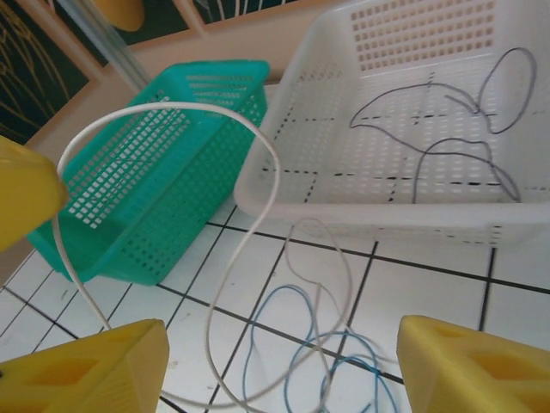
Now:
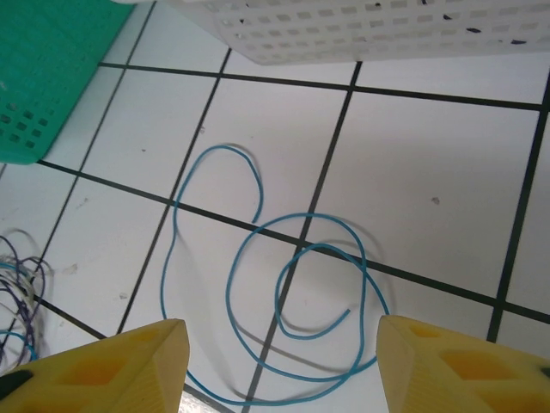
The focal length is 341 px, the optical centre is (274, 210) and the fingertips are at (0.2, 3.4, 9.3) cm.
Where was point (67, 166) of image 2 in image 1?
[177, 289]
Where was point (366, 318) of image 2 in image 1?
[381, 411]
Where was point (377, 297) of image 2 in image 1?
[388, 396]
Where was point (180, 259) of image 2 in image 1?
[254, 363]
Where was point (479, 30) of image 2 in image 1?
[453, 236]
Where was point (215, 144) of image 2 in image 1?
[282, 284]
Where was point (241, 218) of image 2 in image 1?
[298, 336]
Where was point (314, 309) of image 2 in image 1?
[347, 403]
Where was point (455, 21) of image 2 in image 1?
[441, 232]
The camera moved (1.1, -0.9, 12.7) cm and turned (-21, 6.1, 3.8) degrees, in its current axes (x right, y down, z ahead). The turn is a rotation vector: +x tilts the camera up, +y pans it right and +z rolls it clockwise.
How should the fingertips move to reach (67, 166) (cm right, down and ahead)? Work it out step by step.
Same point in image 1: (177, 289)
Lens distortion: small
Corrected for the turn = (177, 289) rotated by (21, -6.1, -3.8) degrees = (140, 170)
Disparity in x = 140 - 67 = 73 px
Pixels from centre = 140 - 274 = -134 px
Depth = (focal length * move right - pixels from centre * move ahead) / disparity = (341 * 1.1 - (-134) * 12.7) / 73 = (375.1 - (-1701.8)) / 73 = 2076.9 / 73 = 28.5 cm
Right of the camera: about -17.6 cm
Down from the camera: about -3.7 cm
Offset = (right, down, depth) - fingertips = (-17.6, -3.7, 28.5) - (0.2, 3.4, 9.3) = (-17.8, -7.1, 19.2) cm
Between the fingers? no
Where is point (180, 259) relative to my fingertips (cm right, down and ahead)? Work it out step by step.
Same point in image 1: (254, 363)
Lens distortion: small
Corrected for the turn = (254, 363) rotated by (21, -6.1, -3.8) degrees = (226, 232)
Disparity in x = 226 - 180 = 46 px
Pixels from centre = 226 - 274 = -48 px
Depth = (focal length * move right - pixels from centre * move ahead) / disparity = (341 * 1.1 - (-48) * 12.7) / 46 = (375.1 - (-609.6)) / 46 = 984.7 / 46 = 21.4 cm
Right of the camera = (x - centre x) * depth / focal length = (180 - 274) * 21.4 / 341 = -5.9 cm
Down from the camera = (y - centre y) * depth / focal length = (259 - 210) * 21.4 / 341 = 3.1 cm
Offset = (right, down, depth) - fingertips = (-5.9, 3.1, 21.4) - (0.2, 3.4, 9.3) = (-6.1, -0.3, 12.1) cm
Between the fingers? no
